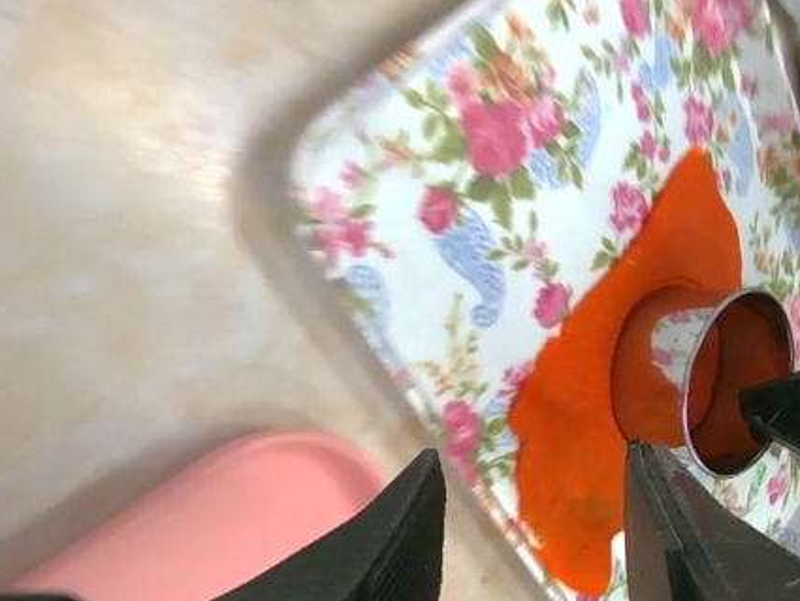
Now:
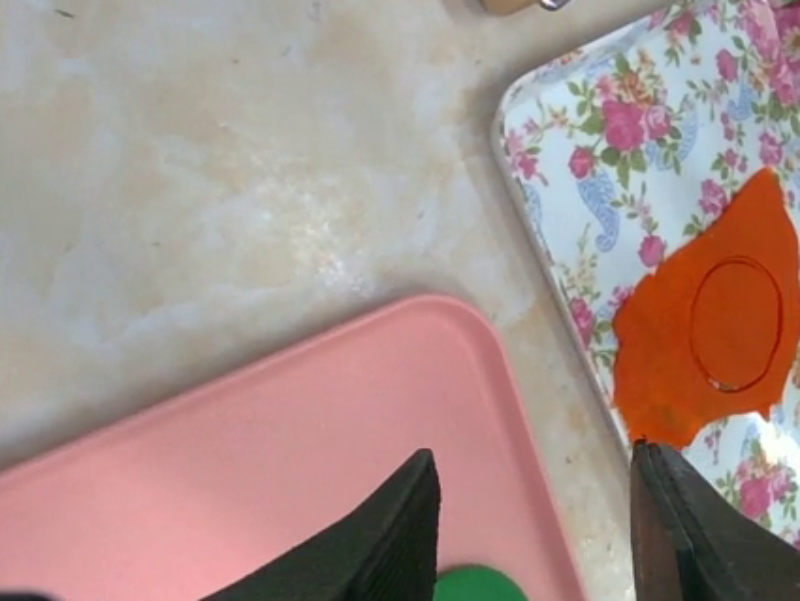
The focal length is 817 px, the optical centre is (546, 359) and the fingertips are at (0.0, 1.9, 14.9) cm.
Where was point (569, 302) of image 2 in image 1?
[440, 416]
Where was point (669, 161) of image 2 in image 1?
[565, 172]
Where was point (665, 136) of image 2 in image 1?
[557, 138]
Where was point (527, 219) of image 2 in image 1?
[365, 333]
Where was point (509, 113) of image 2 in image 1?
[310, 177]
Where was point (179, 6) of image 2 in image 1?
out of view
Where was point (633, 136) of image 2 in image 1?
[511, 149]
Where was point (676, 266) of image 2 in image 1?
[587, 316]
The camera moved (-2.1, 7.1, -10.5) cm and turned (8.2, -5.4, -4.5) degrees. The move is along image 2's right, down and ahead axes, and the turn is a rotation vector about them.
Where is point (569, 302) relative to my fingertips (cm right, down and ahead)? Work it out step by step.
Same point in image 1: (440, 416)
Lens distortion: small
Without the rotation = (440, 416) rotated by (-8.2, 5.4, 4.5) degrees = (507, 529)
Parallax in y = 529 - 302 = 227 px
Pixels from centre = 529 - 359 = 170 px
Depth = (focal length * move down - pixels from centre * move ahead) / parallax = (817 * 7.1 - 170 * (-10.5)) / 227 = (5800.7 - (-1785)) / 227 = 7585.7 / 227 = 33.4 cm
Right of the camera = (x - centre x) * depth / focal length = (569 - 546) * 33.4 / 817 = 0.9 cm
Down from the camera = (y - centre y) * depth / focal length = (302 - 359) * 33.4 / 817 = -2.3 cm
From the fingertips = (right, down, depth) - fingertips = (0.9, -2.3, 33.4) - (0.0, 1.9, 14.9) = (0.9, -4.2, 18.5) cm
Between the fingers? no
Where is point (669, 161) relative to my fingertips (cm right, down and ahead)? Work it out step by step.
Same point in image 1: (565, 172)
Lens distortion: small
Without the rotation = (565, 172) rotated by (-8.2, 5.4, 4.5) degrees = (651, 296)
Parallax in y = 296 - 161 = 135 px
Pixels from centre = 296 - 359 = -63 px
Depth = (focal length * move down - pixels from centre * move ahead) / parallax = (817 * 7.1 - (-63) * (-10.5)) / 135 = (5800.7 - 661.5) / 135 = 5139.2 / 135 = 38.1 cm
Right of the camera = (x - centre x) * depth / focal length = (669 - 546) * 38.1 / 817 = 5.7 cm
Down from the camera = (y - centre y) * depth / focal length = (161 - 359) * 38.1 / 817 = -9.2 cm
From the fingertips = (right, down, depth) - fingertips = (5.7, -9.2, 38.1) - (0.0, 1.9, 14.9) = (5.7, -11.1, 23.2) cm
Between the fingers? no
